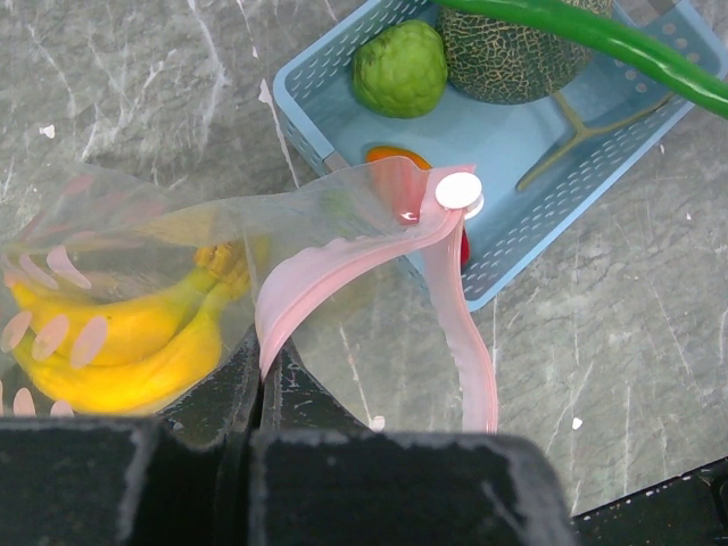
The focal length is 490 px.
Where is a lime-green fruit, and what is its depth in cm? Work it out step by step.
Position in the image: (397, 61)
Edge pixels: (353, 68), (447, 68)
Apparent span = 447 − 353 = 94 px
Actual span ≈ 6.9 cm
Depth = focal length × actual span ÷ apparent span = 490 × 6.9 ÷ 94 = 36.0 cm
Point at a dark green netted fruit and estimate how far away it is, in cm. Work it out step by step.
Position in the image: (511, 63)
Edge pixels: (445, 49), (570, 80)
Apparent span = √((570 − 445)² + (80 − 49)²) = 129 px
Actual span ≈ 9.2 cm
Depth = focal length × actual span ÷ apparent span = 490 × 9.2 ÷ 129 = 34.9 cm
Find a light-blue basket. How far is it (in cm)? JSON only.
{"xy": [495, 137], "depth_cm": 42.8}
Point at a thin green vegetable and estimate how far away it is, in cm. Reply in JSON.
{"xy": [628, 42], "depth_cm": 23.7}
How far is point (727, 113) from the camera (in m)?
0.236
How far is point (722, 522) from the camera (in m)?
0.424
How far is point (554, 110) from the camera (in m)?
0.437
